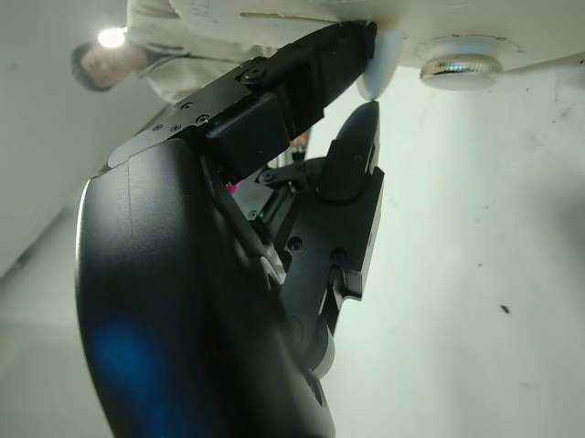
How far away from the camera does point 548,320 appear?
8.9 centimetres

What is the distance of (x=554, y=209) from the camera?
0.087 metres

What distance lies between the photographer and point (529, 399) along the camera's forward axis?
0.093m

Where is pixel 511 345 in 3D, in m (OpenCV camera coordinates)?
(0.086, 0.051, 0.101)

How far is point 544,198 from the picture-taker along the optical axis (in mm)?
91

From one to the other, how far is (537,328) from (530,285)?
15mm

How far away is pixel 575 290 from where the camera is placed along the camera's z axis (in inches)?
3.19

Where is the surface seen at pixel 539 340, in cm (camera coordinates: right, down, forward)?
(8.8, 4.5, 9.1)

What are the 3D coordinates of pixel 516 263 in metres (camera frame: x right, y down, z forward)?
(0.086, 0.019, 0.100)

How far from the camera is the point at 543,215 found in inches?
3.57

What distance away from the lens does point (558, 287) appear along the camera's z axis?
0.281 ft

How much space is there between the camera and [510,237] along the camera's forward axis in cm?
10.3

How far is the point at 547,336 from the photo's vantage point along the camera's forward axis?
0.089m
